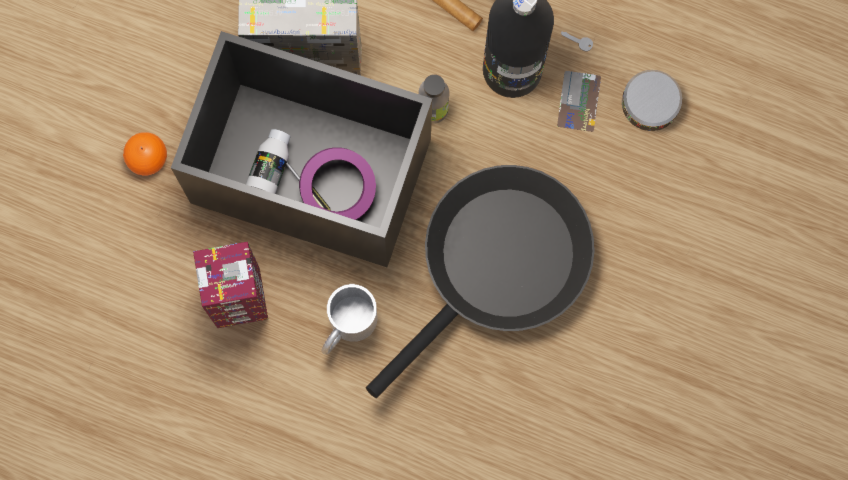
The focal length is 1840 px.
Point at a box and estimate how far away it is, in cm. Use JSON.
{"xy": [306, 29], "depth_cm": 248.8}
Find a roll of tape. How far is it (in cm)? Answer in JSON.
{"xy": [339, 155], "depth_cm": 261.2}
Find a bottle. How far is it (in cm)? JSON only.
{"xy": [437, 96], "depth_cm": 257.4}
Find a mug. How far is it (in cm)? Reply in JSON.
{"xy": [350, 315], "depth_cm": 262.9}
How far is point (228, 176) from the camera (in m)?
2.669
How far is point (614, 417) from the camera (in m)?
2.607
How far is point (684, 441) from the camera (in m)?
2.601
